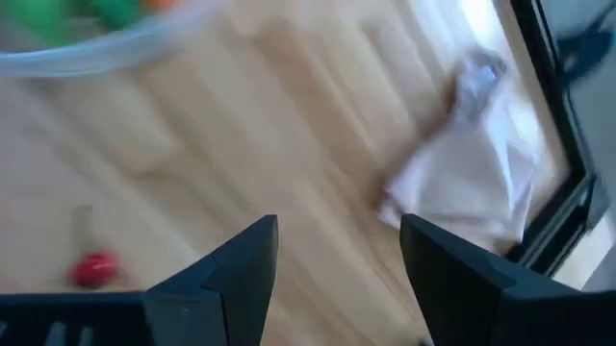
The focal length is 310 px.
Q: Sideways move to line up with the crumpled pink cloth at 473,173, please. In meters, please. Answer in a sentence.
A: Centering the tool tip on the crumpled pink cloth at 473,173 calls for a sideways translation of 0.182 meters right.
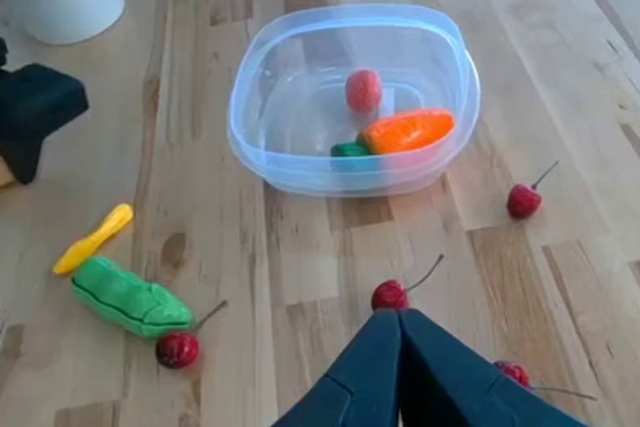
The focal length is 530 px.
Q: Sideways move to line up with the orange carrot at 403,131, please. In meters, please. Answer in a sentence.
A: Centering the tool tip on the orange carrot at 403,131 calls for a sideways translation of 0.026 meters right.
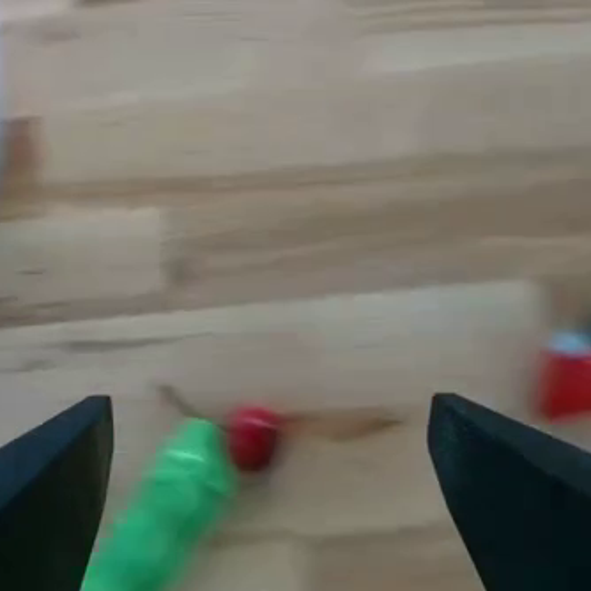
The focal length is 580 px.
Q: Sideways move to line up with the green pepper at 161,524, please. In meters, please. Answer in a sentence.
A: Centering the tool tip on the green pepper at 161,524 calls for a sideways translation of 0.029 meters left.
